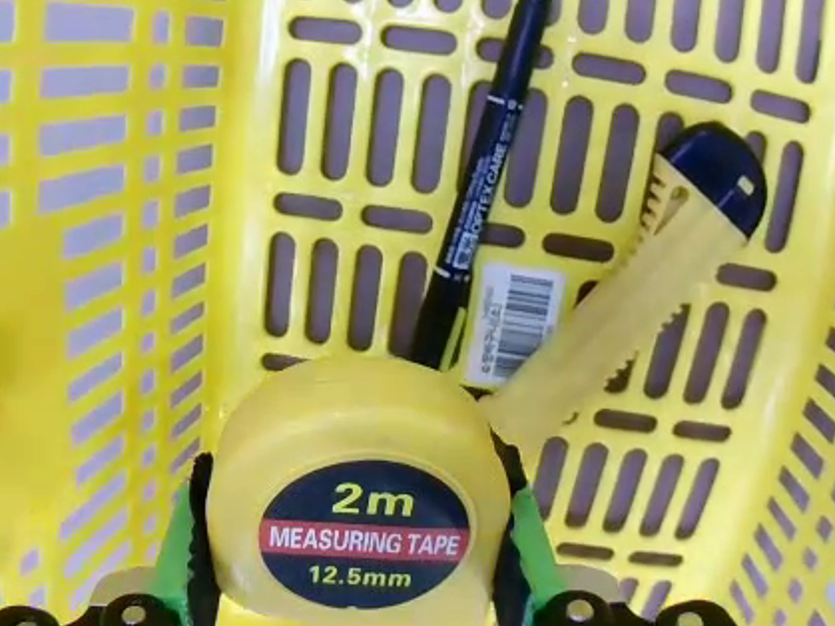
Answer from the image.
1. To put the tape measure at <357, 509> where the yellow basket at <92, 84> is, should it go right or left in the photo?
left
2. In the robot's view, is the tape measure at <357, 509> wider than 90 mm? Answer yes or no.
no
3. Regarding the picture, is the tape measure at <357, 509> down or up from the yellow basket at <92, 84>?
down
